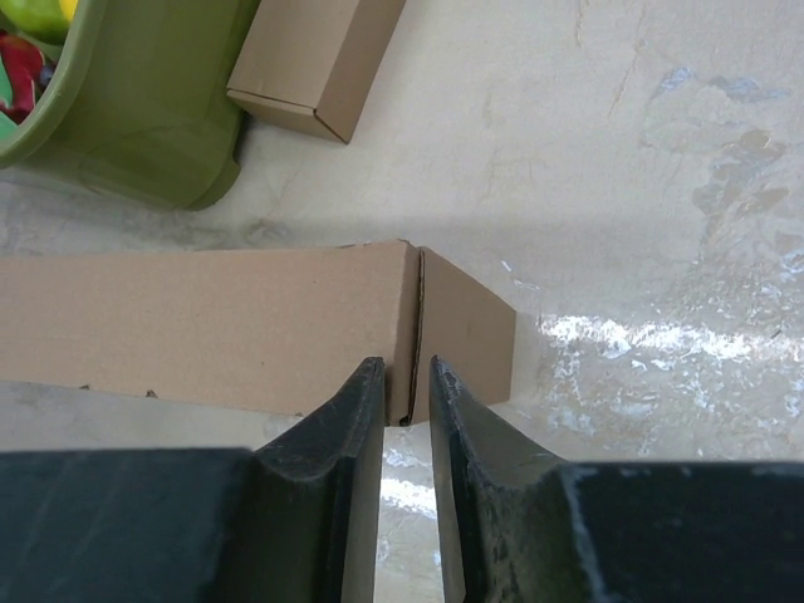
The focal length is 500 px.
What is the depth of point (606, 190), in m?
0.322
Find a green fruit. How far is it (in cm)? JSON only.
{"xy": [40, 19], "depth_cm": 46.7}
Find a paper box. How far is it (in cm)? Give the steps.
Location: (264, 329)
Opposite edges: (257, 250), (257, 410)
Apparent span = 410 - 250 = 160 px
Physical span ~ 5.7 cm
Distance from the camera = focal length * physical span / apparent span = 500 * 5.7 / 160 = 17.8 cm
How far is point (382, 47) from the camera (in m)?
0.392
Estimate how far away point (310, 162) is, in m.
0.411
